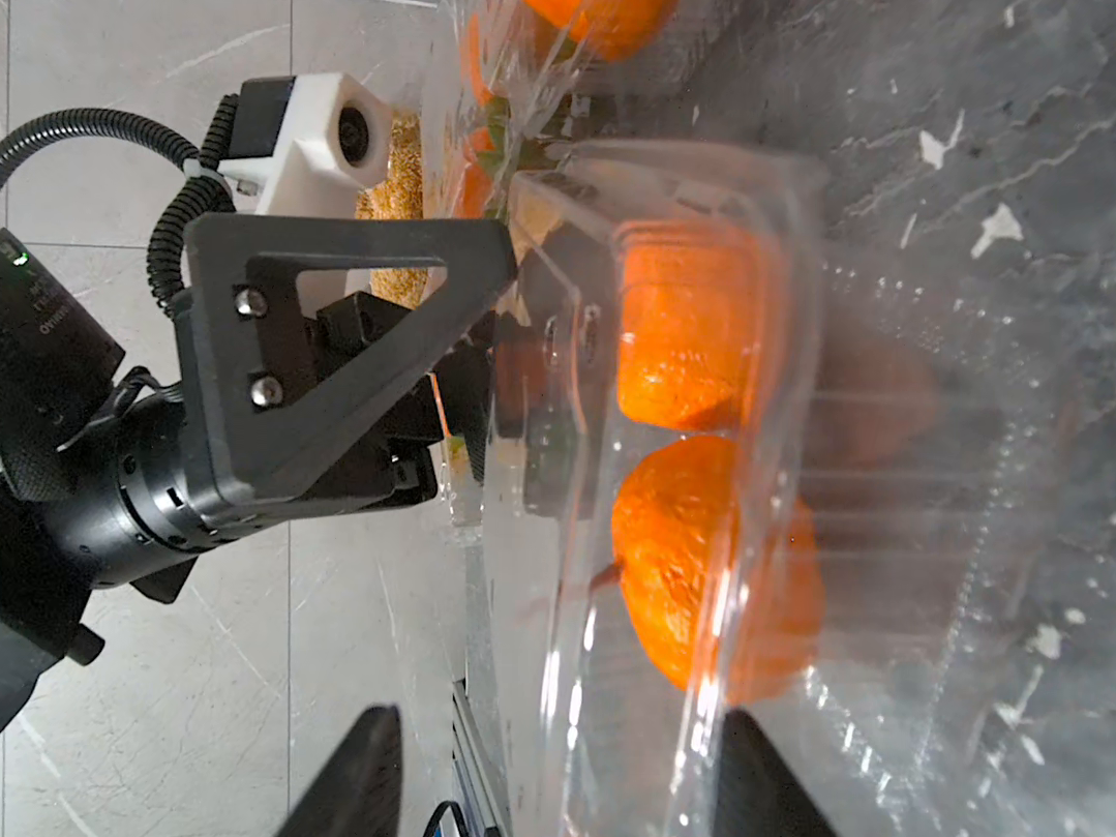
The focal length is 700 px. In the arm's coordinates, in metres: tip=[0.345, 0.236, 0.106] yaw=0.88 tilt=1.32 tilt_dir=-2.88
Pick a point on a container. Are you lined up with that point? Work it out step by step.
Container: at (891, 414)
Where the gripper would land if it went straight down: (1074, 680)
Offset right in the image: about -0.038 m
Offset up in the image: about 0.045 m
Image right, in the arm's axes = (cos(yaw), sin(yaw)) = (cos(0.88), sin(0.88)) = (0.637, 0.771)
Image up, in the arm's axes = (-sin(yaw), cos(yaw)) = (-0.771, 0.637)
Move = offset right * image right + offset up * image up = -0.038 * (0.637, 0.771) + 0.045 * (-0.771, 0.637) = (-0.059, -0.001) m
New position = tip + move = (0.345, 0.236) + (-0.059, -0.001) = (0.286, 0.235) m
Length of the move = sqrt((-0.059)^2 + (-0.001)^2) = 0.059 m
Lined up (within 0.02 m)? 0.059 >= 0.02, so no
